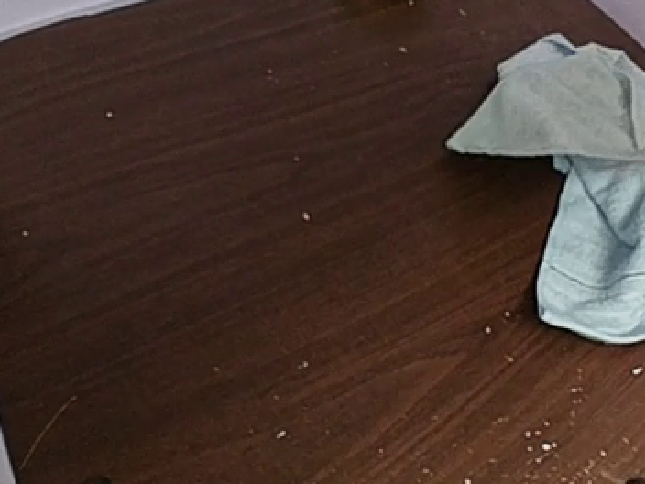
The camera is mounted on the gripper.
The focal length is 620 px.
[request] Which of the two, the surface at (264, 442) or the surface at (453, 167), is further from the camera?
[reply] the surface at (453, 167)
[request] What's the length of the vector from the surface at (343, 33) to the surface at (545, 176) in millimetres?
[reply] 233 mm
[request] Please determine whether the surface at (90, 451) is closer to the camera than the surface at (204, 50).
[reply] yep
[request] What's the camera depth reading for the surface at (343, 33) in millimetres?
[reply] 566 mm
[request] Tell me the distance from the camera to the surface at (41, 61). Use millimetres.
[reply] 485 mm
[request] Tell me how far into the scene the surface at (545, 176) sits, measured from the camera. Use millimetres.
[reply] 505 mm
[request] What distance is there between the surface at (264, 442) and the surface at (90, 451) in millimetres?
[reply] 102 mm
